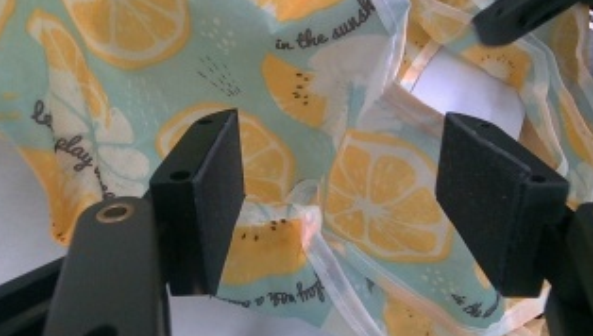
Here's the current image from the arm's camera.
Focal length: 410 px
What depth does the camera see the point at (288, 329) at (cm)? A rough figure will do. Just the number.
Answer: 15
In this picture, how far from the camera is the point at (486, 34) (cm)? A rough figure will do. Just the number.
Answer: 18
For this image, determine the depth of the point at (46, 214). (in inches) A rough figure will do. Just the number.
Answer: 6
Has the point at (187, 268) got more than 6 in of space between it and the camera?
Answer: No
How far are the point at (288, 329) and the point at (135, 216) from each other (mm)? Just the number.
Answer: 100
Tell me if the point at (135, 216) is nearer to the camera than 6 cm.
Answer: No
